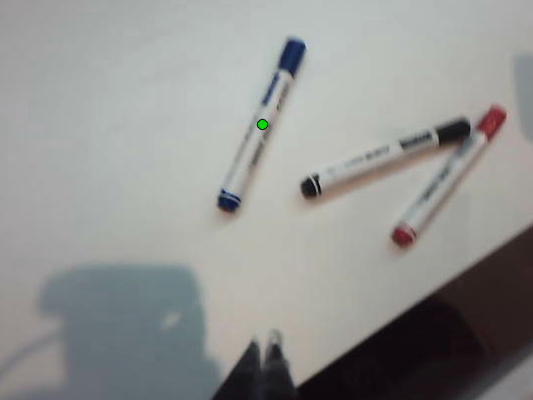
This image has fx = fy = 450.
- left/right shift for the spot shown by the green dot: 0.025 meters left
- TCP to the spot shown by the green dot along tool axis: 0.235 meters
